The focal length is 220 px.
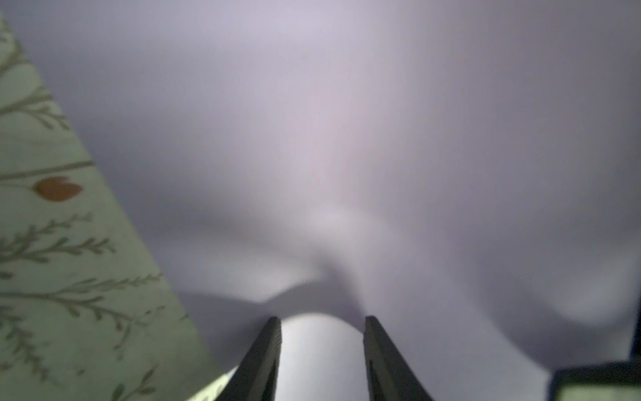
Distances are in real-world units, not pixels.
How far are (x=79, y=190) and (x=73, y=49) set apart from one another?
3.4 centimetres

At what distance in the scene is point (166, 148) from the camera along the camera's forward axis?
2.71 inches

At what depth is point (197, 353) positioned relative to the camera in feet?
0.271

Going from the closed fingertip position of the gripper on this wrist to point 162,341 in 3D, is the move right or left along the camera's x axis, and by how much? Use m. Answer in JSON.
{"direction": "left", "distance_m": 0.054}

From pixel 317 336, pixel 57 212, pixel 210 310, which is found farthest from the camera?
pixel 317 336

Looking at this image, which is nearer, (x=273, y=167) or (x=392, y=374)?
(x=392, y=374)

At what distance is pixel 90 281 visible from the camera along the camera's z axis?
65 mm

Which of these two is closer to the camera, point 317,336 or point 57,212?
point 57,212

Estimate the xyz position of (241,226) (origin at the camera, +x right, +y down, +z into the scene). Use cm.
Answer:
(-2.9, 0.9, 8.4)

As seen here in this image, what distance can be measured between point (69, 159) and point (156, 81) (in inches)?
1.16

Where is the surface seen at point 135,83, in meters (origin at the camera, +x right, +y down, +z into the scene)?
(-0.052, -0.031, 0.063)

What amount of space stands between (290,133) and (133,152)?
1.92 inches

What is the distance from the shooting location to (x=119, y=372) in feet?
0.234

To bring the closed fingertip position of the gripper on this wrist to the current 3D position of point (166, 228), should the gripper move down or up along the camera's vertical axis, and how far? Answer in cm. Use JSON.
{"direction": "up", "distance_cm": 4.2}

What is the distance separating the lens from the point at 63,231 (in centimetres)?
6.0

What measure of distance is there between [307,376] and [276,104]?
119 mm

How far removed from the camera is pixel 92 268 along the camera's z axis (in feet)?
0.211

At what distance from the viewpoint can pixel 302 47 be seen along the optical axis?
82 millimetres

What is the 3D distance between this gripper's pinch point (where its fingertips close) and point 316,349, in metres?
0.026

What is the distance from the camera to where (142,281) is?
0.233ft

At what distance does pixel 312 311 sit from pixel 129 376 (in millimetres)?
68

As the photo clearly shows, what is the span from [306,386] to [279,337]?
39 millimetres

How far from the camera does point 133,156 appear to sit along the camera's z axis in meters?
0.065

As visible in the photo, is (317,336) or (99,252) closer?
(99,252)

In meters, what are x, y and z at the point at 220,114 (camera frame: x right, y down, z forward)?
(-0.033, -0.026, 0.074)

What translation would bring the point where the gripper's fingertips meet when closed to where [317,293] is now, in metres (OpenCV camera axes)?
(-0.001, -0.009, 0.012)

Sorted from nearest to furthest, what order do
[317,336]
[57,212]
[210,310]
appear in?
[57,212] → [210,310] → [317,336]
